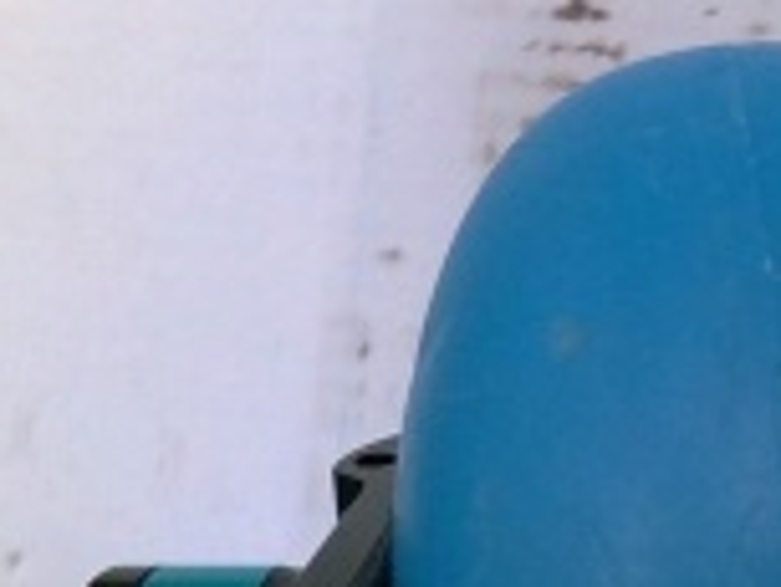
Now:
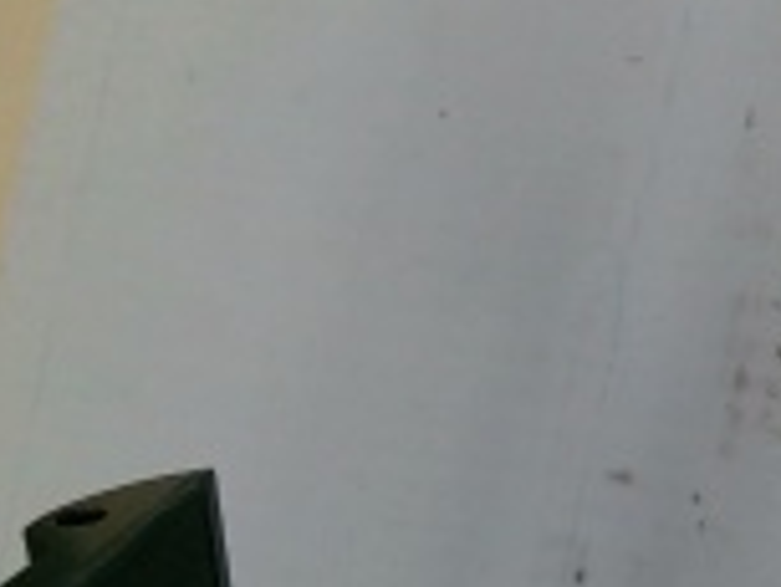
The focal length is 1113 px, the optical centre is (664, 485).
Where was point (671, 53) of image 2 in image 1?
out of view
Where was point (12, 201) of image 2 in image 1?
out of view
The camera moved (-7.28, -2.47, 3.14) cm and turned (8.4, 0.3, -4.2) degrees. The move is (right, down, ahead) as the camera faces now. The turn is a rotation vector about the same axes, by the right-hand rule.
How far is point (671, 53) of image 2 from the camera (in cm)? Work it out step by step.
Same point in image 1: out of view, so can't triangulate
Depth by eye ~ 33.0 cm
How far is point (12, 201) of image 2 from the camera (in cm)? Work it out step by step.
Same point in image 1: out of view, so can't triangulate
Depth by eye ~ 35.2 cm
